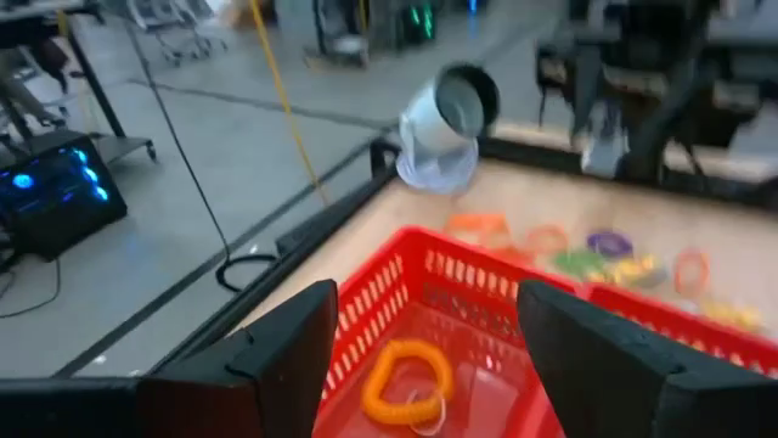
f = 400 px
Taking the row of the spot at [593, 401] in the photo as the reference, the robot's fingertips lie above it.
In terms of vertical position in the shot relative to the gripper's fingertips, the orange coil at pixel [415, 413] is further down.
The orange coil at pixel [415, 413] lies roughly 13.2 cm from the fingertips.
